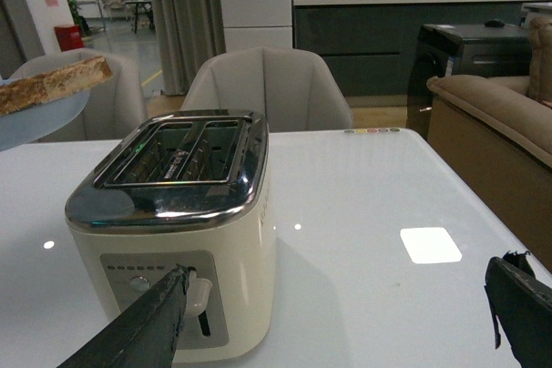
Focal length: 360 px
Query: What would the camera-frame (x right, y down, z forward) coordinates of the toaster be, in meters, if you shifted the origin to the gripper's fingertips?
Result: -0.095, -0.018, 0.176
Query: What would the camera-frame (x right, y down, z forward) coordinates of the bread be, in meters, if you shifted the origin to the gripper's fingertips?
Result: -0.220, -0.098, 0.184
